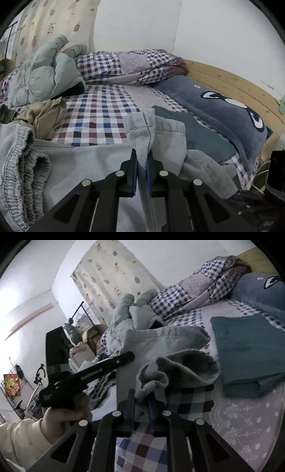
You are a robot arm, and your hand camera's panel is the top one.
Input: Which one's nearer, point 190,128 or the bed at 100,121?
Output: the bed at 100,121
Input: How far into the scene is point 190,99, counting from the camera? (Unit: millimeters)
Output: 640 mm
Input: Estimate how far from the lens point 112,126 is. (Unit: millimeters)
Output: 366 mm
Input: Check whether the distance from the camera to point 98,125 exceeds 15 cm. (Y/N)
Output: Y
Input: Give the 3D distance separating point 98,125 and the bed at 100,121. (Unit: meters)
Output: 0.023 m
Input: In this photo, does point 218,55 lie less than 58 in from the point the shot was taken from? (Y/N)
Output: Y
